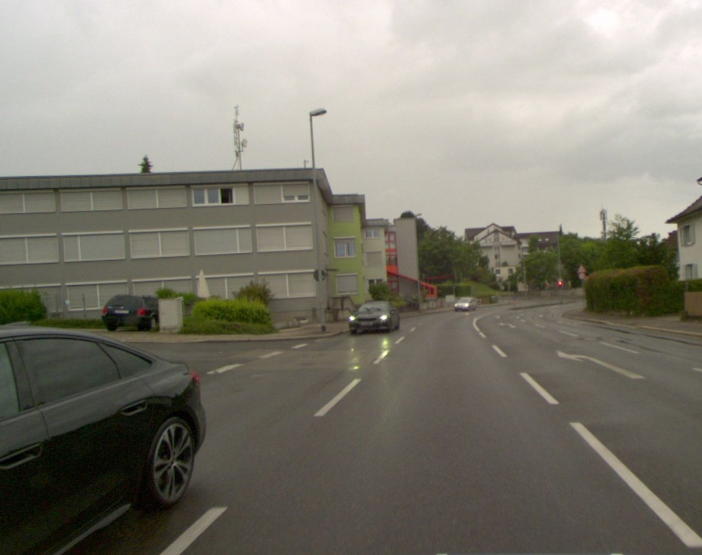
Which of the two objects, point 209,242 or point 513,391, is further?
point 209,242

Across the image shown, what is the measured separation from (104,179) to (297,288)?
45.1 ft

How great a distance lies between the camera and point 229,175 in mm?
36259

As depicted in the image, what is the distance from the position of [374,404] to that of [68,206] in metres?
34.9

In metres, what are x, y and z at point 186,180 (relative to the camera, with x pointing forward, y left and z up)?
(36.49, 10.14, 6.19)

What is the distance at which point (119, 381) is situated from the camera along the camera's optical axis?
4056 mm

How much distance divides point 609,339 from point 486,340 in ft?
13.6

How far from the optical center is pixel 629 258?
4072cm

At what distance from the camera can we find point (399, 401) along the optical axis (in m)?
8.13

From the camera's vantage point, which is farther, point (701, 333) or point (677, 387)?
point (701, 333)

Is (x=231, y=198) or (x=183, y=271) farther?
(x=231, y=198)

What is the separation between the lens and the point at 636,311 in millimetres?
25554

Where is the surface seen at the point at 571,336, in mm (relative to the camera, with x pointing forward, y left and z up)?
(17918, -8233, -2167)

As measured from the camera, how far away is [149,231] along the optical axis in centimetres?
3686

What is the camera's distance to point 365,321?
23982mm

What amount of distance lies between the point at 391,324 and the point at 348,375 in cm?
1338

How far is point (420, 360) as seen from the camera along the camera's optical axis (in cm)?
1357

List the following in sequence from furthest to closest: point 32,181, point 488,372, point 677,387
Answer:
point 32,181 → point 488,372 → point 677,387

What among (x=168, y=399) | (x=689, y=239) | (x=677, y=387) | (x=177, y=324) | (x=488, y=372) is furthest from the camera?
(x=689, y=239)

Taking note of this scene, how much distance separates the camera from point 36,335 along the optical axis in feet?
71.3

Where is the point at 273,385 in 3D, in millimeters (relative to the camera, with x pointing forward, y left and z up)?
(10400, 1374, -2097)

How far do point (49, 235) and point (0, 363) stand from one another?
37966 millimetres

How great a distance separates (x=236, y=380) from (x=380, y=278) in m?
51.5
